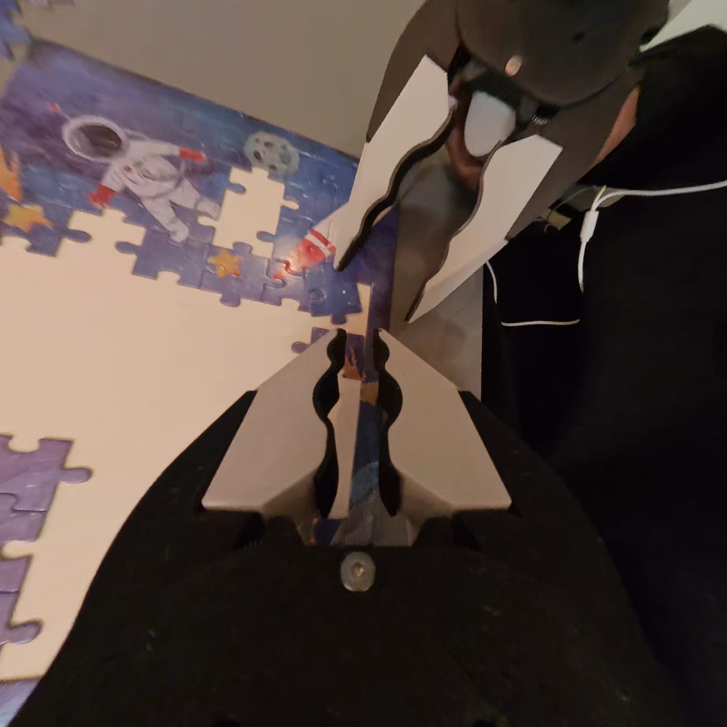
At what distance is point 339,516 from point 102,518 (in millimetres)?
103

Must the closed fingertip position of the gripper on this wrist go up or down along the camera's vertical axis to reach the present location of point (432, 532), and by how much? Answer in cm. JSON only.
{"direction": "down", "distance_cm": 4.7}

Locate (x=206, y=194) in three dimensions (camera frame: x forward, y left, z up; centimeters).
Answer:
(17.6, 9.0, 9.7)

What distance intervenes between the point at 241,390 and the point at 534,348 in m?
0.19

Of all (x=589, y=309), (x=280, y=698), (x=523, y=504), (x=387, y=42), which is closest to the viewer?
(x=280, y=698)

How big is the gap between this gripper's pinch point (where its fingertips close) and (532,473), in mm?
99

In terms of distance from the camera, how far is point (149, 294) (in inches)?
6.07

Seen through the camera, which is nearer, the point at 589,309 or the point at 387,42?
the point at 589,309

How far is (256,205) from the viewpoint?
0.18m

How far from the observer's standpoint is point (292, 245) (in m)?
0.18

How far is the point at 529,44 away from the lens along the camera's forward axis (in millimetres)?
122

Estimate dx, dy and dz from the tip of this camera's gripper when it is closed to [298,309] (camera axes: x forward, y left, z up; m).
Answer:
(0.025, 0.038, 0.017)

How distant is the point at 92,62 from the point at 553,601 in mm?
304

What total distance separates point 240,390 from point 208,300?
5.1 centimetres

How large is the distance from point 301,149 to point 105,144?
0.11m

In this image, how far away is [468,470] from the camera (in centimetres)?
7.1

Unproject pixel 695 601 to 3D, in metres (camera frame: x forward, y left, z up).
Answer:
(0.124, -0.135, -0.097)

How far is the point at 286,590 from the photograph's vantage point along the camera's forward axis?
0.157 feet

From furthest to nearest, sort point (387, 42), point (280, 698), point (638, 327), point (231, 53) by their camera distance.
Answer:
point (387, 42) → point (231, 53) → point (638, 327) → point (280, 698)

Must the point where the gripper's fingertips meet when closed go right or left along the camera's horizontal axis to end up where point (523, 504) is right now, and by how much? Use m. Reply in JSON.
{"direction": "right", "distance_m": 0.034}

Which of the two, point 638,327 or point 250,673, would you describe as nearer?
point 250,673

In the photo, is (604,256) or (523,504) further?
(604,256)

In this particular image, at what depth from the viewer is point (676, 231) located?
0.531 ft

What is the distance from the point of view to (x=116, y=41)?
181 mm

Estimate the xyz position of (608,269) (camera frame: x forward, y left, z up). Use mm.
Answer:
(181, -145, 56)

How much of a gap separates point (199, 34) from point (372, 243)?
0.578 feet

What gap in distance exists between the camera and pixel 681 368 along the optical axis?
14.3 centimetres
